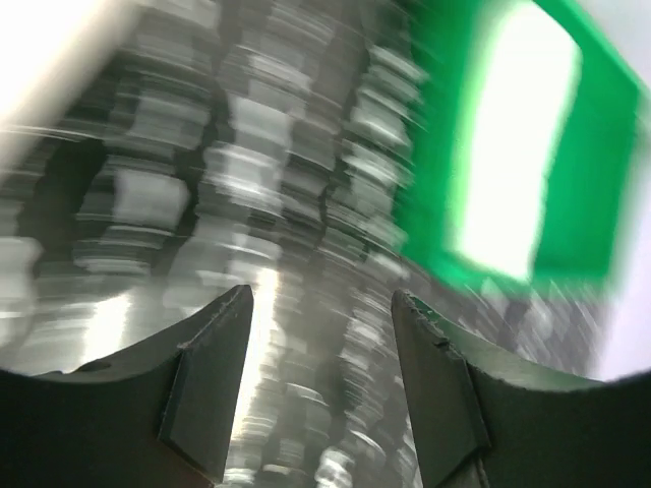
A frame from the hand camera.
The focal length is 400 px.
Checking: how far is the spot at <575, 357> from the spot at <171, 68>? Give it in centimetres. 65.5 centimetres
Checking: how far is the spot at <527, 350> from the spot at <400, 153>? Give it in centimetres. 33.3 centimetres
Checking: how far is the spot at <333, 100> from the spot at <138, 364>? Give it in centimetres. 23.1 centimetres
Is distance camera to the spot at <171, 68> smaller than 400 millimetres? Yes
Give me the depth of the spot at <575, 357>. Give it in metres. 0.595 metres
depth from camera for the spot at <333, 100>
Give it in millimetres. 267 millimetres
